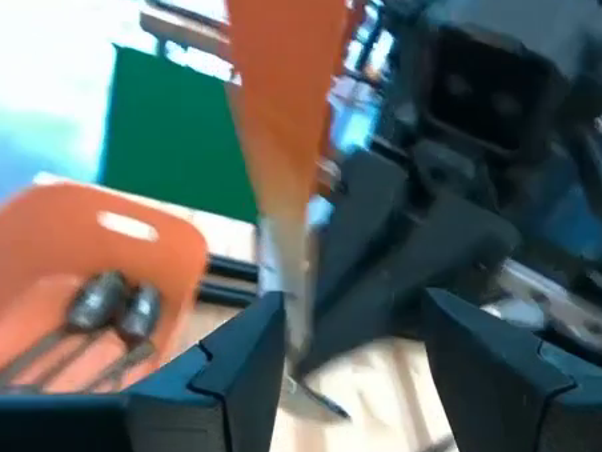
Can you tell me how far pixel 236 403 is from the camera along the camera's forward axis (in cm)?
6.5

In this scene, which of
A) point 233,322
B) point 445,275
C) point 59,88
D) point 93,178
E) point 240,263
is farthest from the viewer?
point 59,88

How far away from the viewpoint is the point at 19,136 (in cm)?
209.7

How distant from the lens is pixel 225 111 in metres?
1.68

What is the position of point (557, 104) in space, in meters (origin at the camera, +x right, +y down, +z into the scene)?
(0.082, -0.039, 0.135)

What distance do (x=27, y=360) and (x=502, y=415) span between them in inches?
17.59

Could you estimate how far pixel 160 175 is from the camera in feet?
6.08

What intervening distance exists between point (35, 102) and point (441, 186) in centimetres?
278.5

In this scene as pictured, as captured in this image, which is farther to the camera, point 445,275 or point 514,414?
point 445,275

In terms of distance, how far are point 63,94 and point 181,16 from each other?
132.7 centimetres

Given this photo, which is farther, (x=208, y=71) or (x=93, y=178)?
(x=93, y=178)

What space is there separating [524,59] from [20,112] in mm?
2681

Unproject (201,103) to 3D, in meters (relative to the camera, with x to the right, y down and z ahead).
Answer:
(-0.381, -0.472, 1.681)

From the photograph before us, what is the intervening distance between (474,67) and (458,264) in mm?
65

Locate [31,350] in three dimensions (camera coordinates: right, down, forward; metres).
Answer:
(-0.254, 0.117, 0.408)

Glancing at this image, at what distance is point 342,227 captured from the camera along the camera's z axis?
149 mm

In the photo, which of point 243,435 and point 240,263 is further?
point 240,263

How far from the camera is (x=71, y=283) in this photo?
48.0 cm

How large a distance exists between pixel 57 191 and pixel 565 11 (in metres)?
0.45

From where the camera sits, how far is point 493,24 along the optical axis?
13.2cm

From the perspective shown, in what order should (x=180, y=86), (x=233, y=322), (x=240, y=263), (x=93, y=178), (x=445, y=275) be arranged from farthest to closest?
(x=93, y=178)
(x=180, y=86)
(x=240, y=263)
(x=445, y=275)
(x=233, y=322)

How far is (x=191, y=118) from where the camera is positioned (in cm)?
171.2

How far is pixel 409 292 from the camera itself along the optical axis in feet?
0.44
